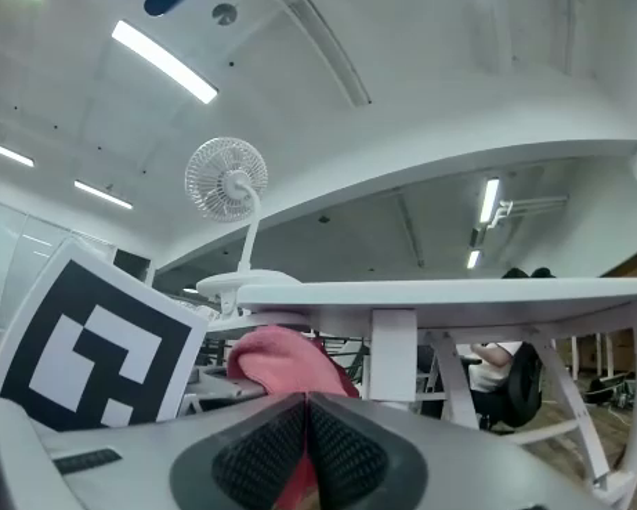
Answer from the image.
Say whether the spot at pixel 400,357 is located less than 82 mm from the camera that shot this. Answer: no
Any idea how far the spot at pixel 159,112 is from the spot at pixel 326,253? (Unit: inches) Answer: approx. 188.4 in
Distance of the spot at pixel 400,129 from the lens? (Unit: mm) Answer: approx. 1868 mm
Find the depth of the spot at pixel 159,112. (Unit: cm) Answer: approx. 235.4 cm
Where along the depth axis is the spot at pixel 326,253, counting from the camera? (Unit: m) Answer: approx. 5.796 m
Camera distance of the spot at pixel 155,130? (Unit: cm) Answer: approx. 260.5 cm
